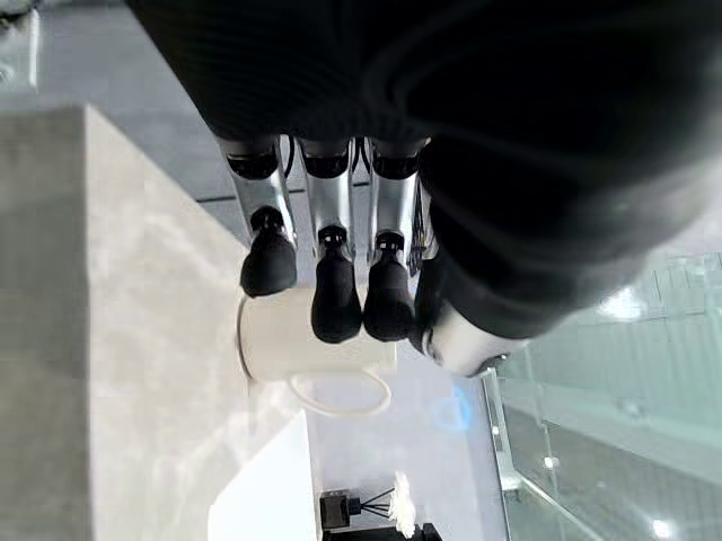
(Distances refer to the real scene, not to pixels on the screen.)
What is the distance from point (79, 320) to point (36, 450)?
0.141 ft

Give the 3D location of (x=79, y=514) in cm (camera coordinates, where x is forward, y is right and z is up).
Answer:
(11.0, -9.1, -7.0)

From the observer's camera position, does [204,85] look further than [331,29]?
Yes

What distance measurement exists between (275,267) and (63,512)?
10.3 cm

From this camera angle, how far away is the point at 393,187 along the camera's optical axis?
0.113 meters

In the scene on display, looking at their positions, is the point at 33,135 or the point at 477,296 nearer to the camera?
the point at 477,296

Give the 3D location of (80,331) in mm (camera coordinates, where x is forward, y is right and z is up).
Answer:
(119, -97, -13)

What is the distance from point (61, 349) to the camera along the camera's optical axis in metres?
0.118

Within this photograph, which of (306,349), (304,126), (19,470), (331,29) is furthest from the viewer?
(306,349)

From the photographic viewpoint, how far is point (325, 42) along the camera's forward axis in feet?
0.157

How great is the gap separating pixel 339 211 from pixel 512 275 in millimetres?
89

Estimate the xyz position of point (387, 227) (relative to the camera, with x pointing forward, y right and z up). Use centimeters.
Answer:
(12.5, 0.7, 2.4)

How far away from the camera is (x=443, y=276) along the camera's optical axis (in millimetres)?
96

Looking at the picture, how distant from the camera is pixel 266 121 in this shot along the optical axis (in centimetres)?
7.7

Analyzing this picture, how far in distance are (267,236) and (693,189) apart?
12.4 centimetres

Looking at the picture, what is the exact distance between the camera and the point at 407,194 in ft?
0.373

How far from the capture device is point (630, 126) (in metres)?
0.042

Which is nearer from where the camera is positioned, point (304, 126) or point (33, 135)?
point (304, 126)

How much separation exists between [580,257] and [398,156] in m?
0.082

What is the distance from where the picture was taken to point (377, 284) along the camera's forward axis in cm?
13.3

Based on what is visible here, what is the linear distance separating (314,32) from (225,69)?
2.4 centimetres

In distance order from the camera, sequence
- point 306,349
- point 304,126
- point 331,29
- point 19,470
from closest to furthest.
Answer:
point 331,29, point 304,126, point 19,470, point 306,349

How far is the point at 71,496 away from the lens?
111 mm
